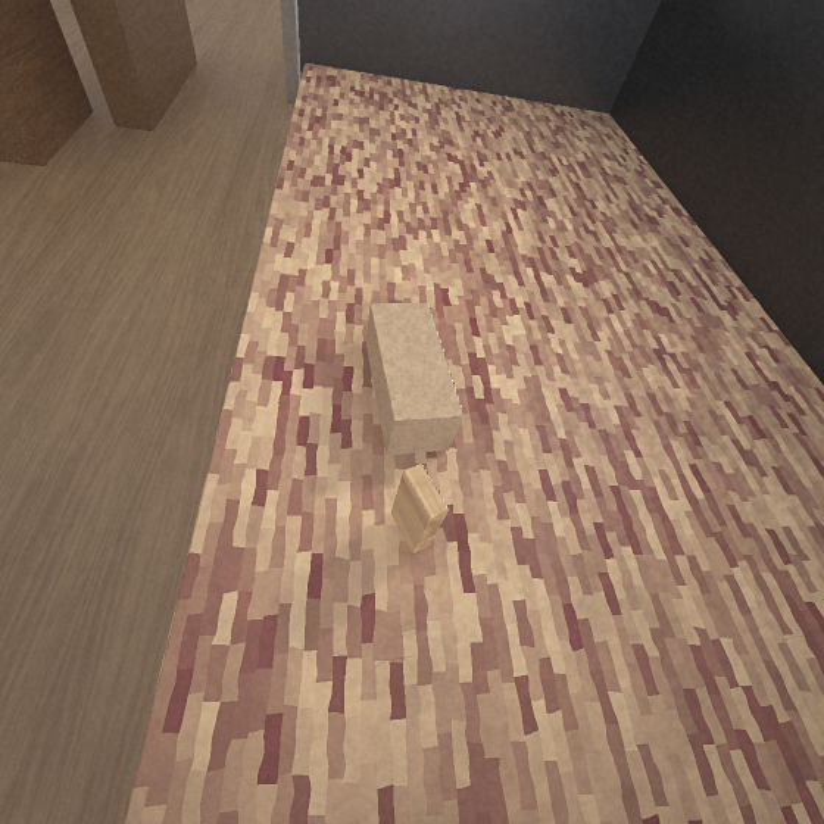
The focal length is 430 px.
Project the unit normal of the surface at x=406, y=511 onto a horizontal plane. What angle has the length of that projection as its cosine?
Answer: ~0°
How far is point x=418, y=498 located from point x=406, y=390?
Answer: ~4.5in
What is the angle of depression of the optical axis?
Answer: ~53°
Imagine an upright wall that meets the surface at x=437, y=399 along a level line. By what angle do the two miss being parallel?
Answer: ~90°
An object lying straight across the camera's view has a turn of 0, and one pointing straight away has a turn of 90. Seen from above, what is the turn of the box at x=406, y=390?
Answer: ~79°
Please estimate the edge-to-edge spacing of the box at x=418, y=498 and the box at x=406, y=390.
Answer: ~2.1in
